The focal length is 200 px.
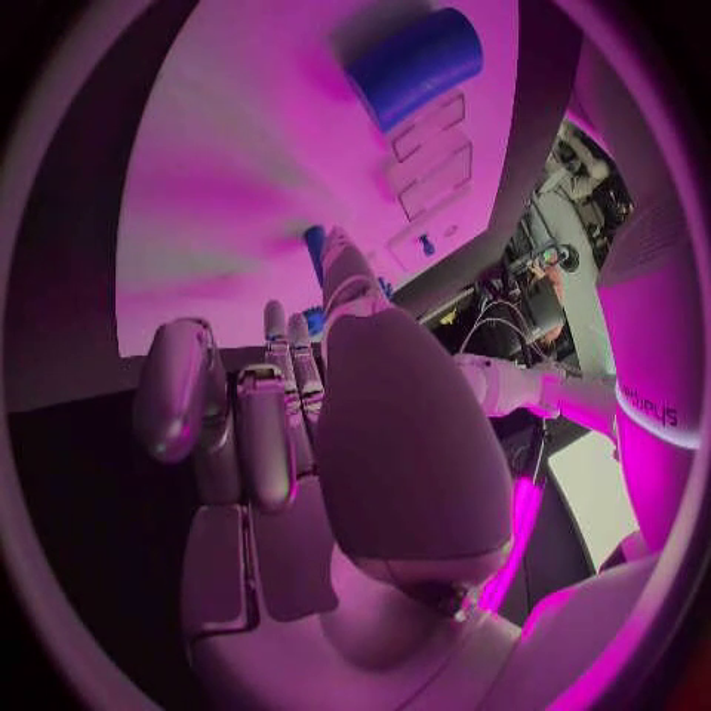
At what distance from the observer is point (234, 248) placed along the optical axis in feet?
0.39

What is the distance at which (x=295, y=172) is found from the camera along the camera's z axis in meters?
0.10

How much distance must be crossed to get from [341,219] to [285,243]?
4.9 centimetres

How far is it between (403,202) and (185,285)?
0.17 metres

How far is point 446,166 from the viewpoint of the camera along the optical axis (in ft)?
0.38

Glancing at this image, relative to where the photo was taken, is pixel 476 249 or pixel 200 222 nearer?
pixel 200 222

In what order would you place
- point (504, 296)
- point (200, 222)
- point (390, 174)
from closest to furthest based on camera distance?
point (200, 222) < point (390, 174) < point (504, 296)

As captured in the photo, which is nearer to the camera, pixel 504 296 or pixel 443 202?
pixel 443 202

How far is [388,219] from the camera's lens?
17.8cm

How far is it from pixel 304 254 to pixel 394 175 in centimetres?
9.2

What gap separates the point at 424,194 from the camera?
5.44 inches

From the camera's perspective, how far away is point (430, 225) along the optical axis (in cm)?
20.6

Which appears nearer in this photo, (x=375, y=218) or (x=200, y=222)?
(x=200, y=222)

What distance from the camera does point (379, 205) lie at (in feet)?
0.51

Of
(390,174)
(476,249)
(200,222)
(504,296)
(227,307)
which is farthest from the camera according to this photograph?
(504,296)

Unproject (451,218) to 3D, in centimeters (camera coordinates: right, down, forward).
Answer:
(12.6, -13.7, 20.8)

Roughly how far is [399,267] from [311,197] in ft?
0.61

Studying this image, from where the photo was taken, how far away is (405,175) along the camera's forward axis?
0.12 meters

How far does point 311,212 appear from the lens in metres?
0.13

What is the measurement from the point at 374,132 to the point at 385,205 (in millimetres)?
67

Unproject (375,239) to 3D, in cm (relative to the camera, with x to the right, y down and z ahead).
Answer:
(2.7, -9.8, 19.7)

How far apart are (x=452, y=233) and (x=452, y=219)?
3.6 cm

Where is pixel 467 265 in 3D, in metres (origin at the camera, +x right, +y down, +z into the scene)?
(0.295, -0.180, 0.433)
